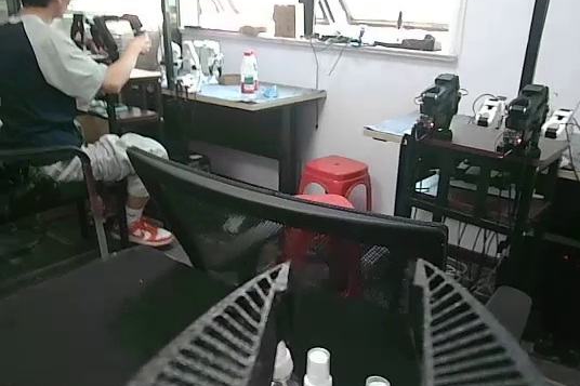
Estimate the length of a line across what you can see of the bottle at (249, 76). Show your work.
True size ≈ 18.0 cm
Endpoints: (249, 50), (249, 92)
Apparent size = 92 − 50 = 42 px
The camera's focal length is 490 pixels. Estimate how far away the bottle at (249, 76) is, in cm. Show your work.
Depth = focal length × true size ÷ apparent size = 490 × 18.0 ÷ 42 = 210.0 cm
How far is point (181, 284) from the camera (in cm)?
70.1
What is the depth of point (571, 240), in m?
1.608
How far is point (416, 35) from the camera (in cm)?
204.2
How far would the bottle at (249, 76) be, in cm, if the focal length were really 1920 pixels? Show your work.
Depth = focal length × true size ÷ apparent size = 1920 × 18.0 ÷ 42 = 822.9 cm
